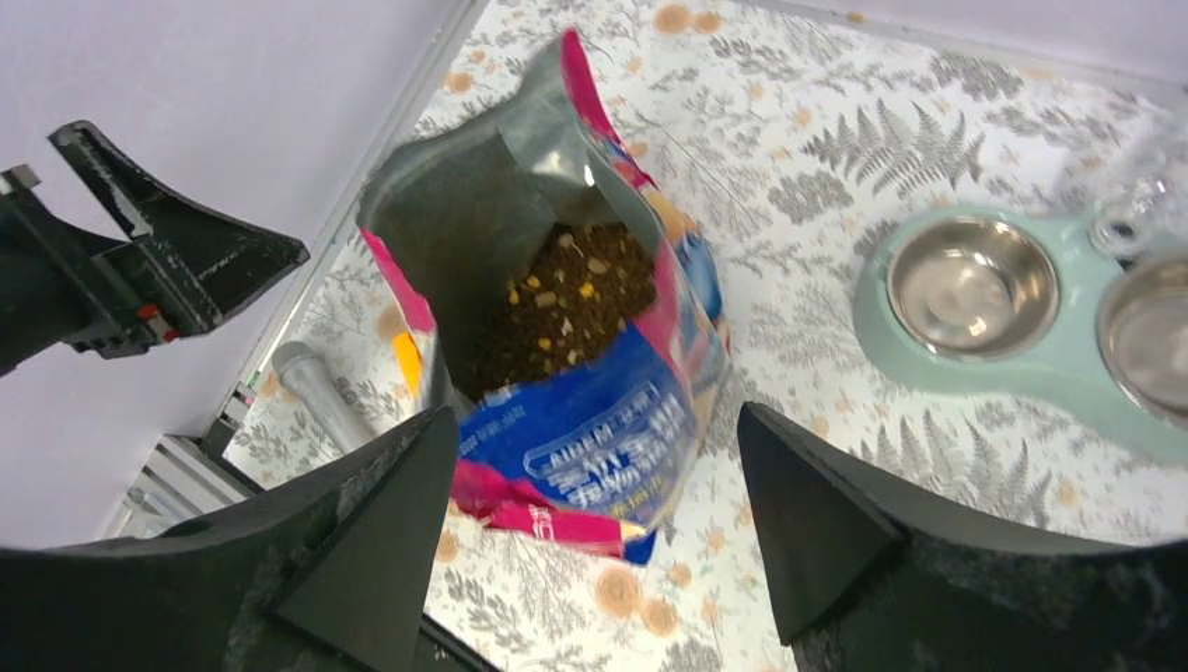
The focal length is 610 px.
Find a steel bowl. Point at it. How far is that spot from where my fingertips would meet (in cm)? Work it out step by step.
Where the fingertips would meet: pixel (596, 417), depth ≈ 14.9 cm
Steel bowl: pixel (971, 273), depth ≈ 49.2 cm
Ahead = object depth - fingertip depth = 49.2 - 14.9 = 34.3 cm
Right of the fingertips ≈ 30.5 cm
Down from the fingertips ≈ -7.5 cm
Distance = √(ahead² + right² + down²) = √(34.3² + 30.5² + (-7.5)²) = 46.5 cm
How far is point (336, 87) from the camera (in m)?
0.715
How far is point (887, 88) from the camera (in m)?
0.577
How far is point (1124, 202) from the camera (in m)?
0.431
